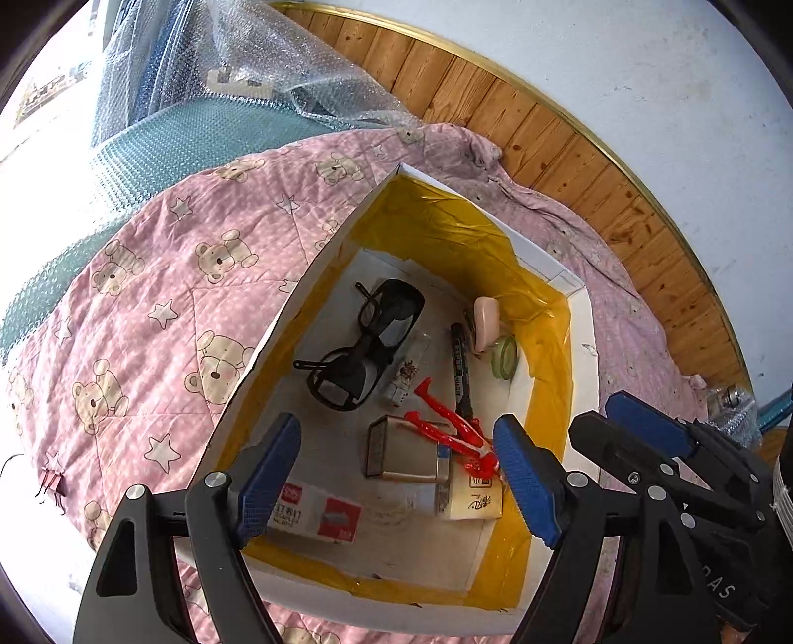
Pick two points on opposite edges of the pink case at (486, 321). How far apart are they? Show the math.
Physical span: about 5.4 cm
Edge pixels: (486, 296), (487, 347)
Apparent span = sqrt((487 - 486)^2 + (347 - 296)^2) = 51 px
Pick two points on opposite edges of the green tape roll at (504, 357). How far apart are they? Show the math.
Physical span: about 4.6 cm
Edge pixels: (502, 379), (506, 335)
Apparent span = sqrt((506 - 502)^2 + (379 - 335)^2) = 44 px
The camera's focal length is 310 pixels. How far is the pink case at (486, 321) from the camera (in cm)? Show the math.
Depth = focal length * physical span / apparent span = 310 * 5.4 / 51 = 32.8 cm
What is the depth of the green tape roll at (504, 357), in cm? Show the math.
Depth = focal length * physical span / apparent span = 310 * 4.6 / 44 = 32.4 cm
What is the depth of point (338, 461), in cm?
22.2
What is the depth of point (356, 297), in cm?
29.3
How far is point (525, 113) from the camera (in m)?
0.43
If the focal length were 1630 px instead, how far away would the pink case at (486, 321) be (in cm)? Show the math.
Depth = focal length * physical span / apparent span = 1630 * 5.4 / 51 = 172.6 cm
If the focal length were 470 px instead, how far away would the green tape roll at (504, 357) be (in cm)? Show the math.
Depth = focal length * physical span / apparent span = 470 * 4.6 / 44 = 49.1 cm
